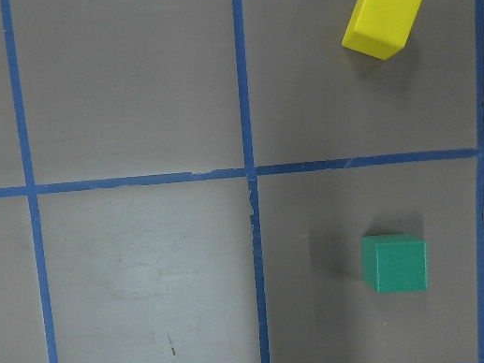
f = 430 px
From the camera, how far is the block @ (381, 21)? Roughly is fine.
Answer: ~39 centimeters
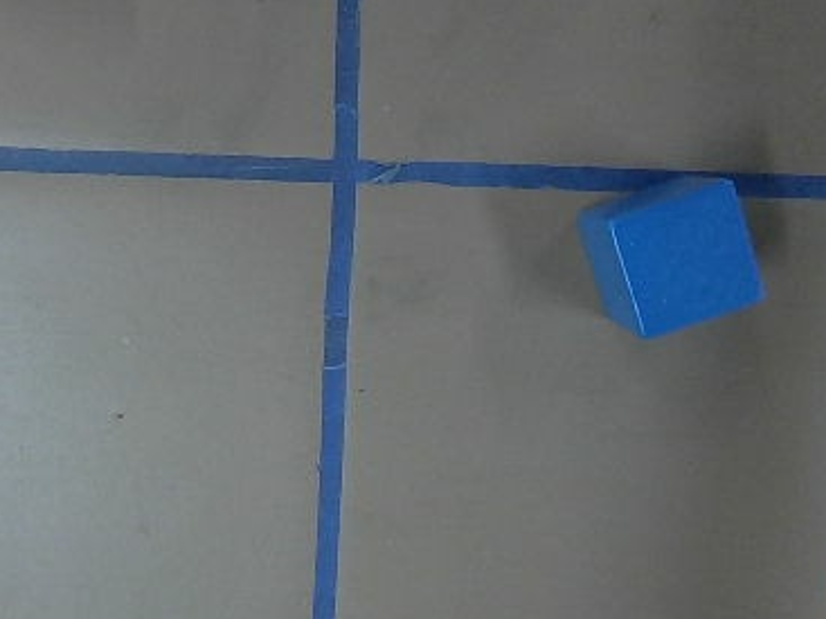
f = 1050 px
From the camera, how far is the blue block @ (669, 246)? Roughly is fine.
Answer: ~39 centimeters
